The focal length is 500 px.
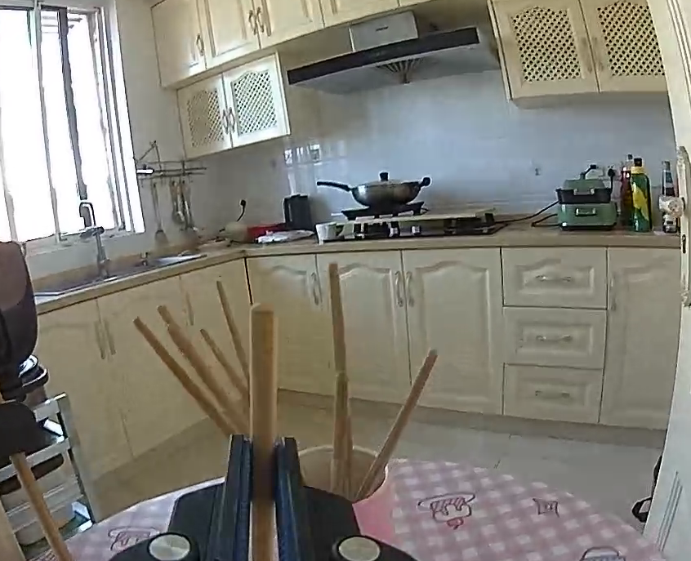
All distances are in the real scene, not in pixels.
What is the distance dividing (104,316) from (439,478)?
151.8 centimetres

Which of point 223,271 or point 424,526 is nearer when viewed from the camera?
point 424,526

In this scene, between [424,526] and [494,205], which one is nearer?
[424,526]

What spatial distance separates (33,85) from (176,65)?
80.9 centimetres

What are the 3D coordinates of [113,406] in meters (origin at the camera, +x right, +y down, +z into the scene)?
(-0.845, 0.458, 1.666)

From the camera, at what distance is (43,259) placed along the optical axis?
6.503ft

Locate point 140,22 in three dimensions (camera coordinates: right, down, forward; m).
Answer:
(-1.090, -1.504, 2.431)

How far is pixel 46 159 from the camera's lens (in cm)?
206.2

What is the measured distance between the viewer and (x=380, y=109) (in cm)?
241.8

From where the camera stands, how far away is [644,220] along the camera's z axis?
63.15 inches

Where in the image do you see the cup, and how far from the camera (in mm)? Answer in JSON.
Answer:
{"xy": [372, 496], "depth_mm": 284}

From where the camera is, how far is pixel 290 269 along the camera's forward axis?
2.237m

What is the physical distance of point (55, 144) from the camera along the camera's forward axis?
211.2cm

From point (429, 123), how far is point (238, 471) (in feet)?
7.844

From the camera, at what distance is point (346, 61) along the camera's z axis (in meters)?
1.997

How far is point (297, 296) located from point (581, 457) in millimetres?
1372

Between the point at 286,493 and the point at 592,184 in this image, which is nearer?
the point at 286,493

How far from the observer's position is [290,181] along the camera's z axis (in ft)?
9.040
